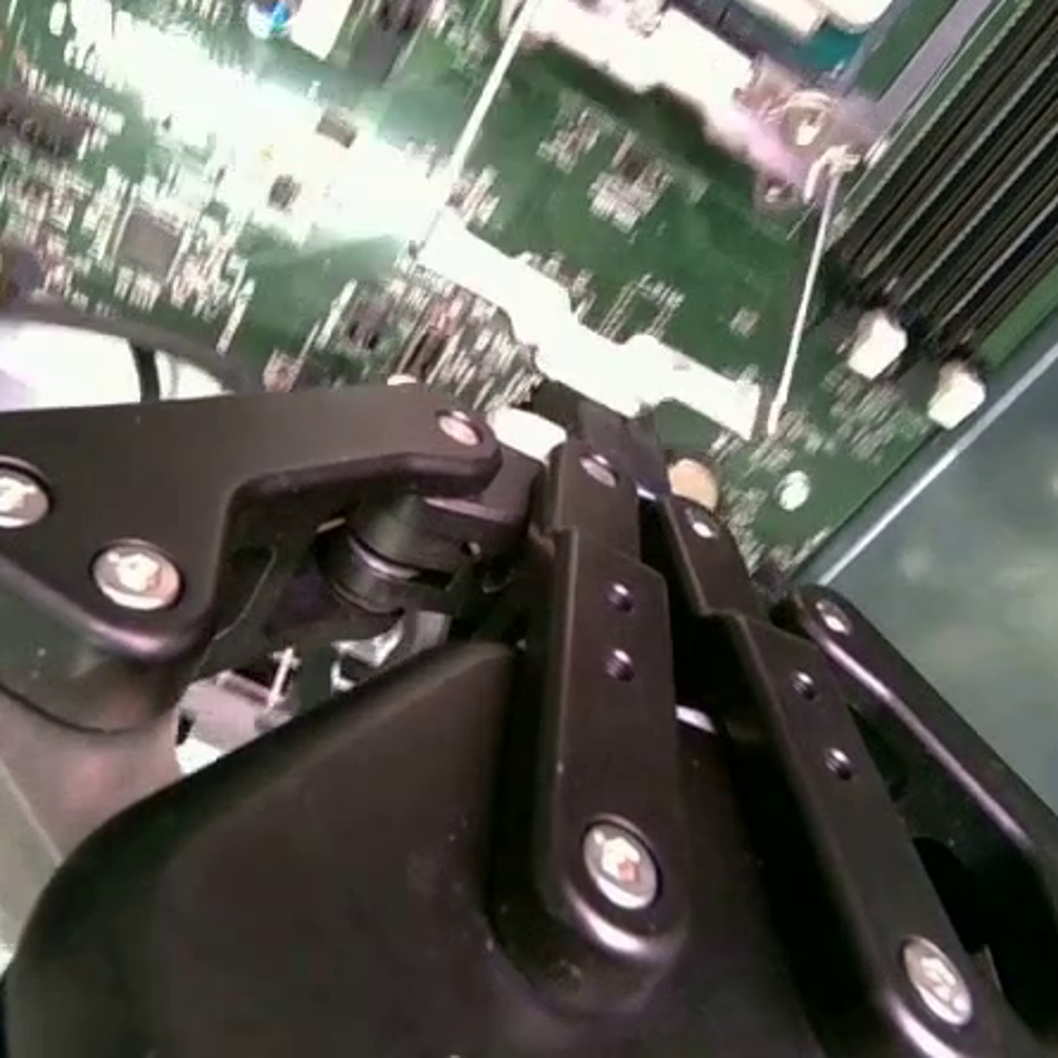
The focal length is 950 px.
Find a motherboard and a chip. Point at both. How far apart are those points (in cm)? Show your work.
Motherboard: pixel (481, 155), depth ≈ 17.8 cm
Chip: pixel (148, 248), depth ≈ 19.0 cm
Difference in the image plane ≈ 6.9 cm
Depth difference = 19.0 − 17.8 = 1.2 cm
Straight-line distance = √(difference in the image plane² + depth difference²) = √(6.9² + 1.2²) = 7.0 cm
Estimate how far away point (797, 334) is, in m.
0.195
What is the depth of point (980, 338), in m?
0.189
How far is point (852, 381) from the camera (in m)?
0.200
